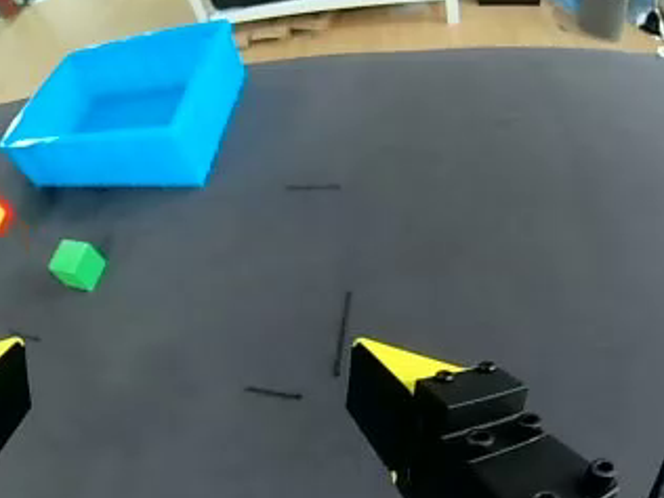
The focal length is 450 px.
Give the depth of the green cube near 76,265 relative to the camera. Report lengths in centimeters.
about 30.9cm
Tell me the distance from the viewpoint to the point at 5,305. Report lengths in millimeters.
about 329mm
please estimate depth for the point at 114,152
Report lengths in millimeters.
about 338mm
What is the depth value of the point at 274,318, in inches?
about 11.6in
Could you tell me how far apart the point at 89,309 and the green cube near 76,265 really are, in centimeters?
about 3.8cm
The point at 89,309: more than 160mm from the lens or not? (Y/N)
Y
